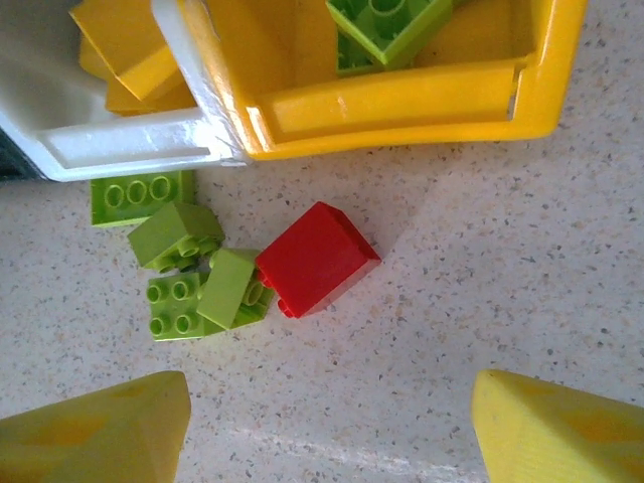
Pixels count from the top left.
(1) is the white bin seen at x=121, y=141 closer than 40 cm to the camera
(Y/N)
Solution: Y
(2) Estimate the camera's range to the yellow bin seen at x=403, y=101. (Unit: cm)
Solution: 14.0 cm
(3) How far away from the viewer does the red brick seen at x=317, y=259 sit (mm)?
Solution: 158 mm
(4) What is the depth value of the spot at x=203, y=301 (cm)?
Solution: 17.4 cm
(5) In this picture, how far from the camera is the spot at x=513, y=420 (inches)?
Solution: 2.9 in
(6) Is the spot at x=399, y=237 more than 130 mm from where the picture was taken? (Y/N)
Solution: Y
